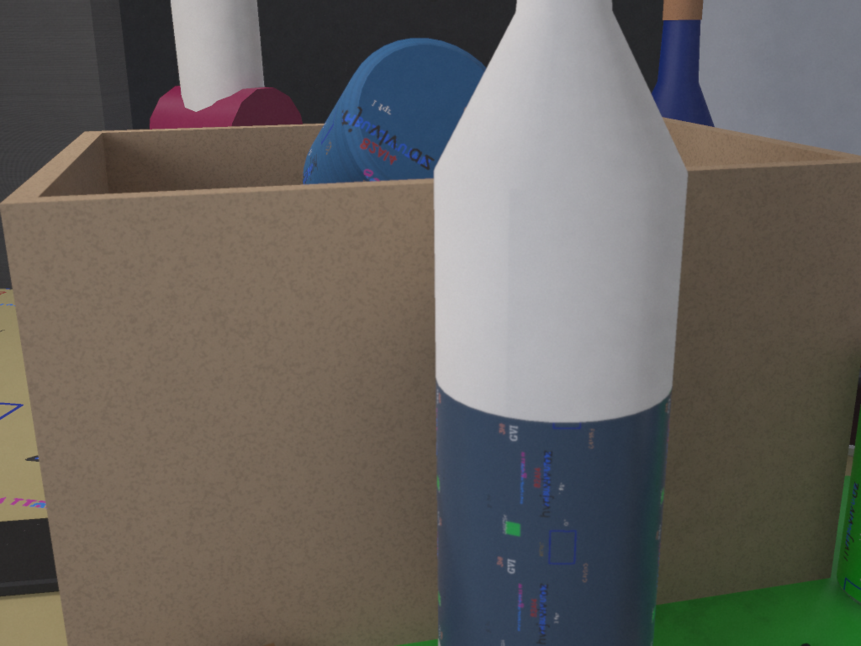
Input: Need the farther of pixel (0,351) and pixel (435,86) from the camera.
A: pixel (435,86)
B: pixel (0,351)
Output: B
Input: How far back from the lens is pixel (428,385)?
A: 40.4 cm
B: 27.3 cm
Output: A
Input: Estimate how far from the lens pixel (379,152) is.
A: 206.5 cm
B: 94.9 cm
C: 449.1 cm
D: 43.7 cm
Output: D
Input: Estimate how far pixel (719,344) lies from pixel (379,152) in the physical scene.
A: 1.9 cm
B: 18.3 cm
C: 8.6 cm
D: 4.1 cm
Output: B
